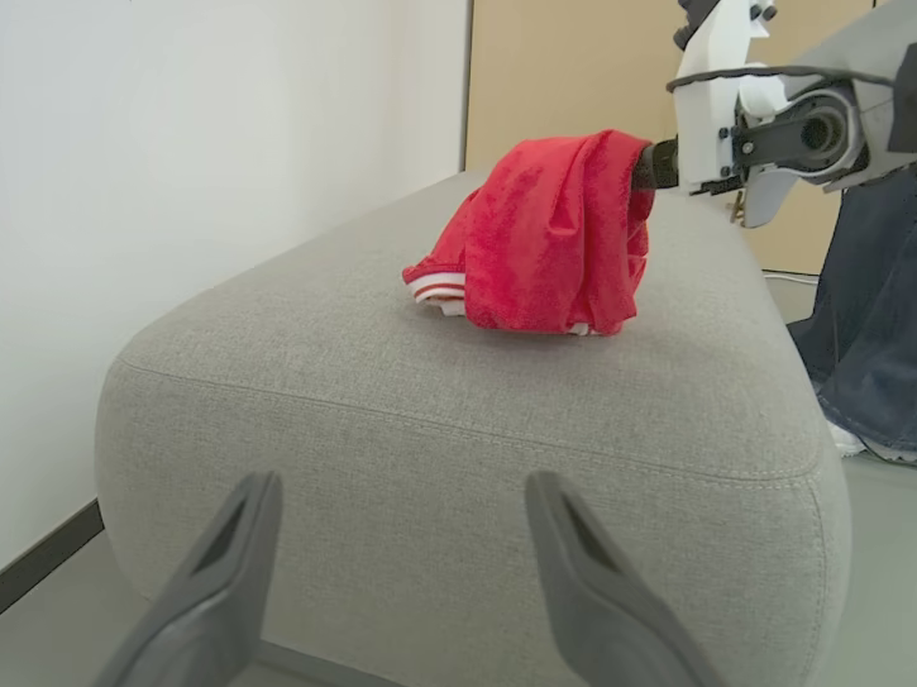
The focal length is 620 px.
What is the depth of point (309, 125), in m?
1.062
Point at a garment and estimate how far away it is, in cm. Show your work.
Location: (536, 259)
Edge pixels: (520, 331), (535, 140)
Apparent size = sqrt((535 - 520)^2 + (331 - 140)^2) = 192 px
Actual size ≈ 11.6 cm
Distance from the camera = focal length * actual size / apparent size = 620 * 11.6 / 192 = 37.5 cm
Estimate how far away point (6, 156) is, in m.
0.575
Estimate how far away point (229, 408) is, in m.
0.418
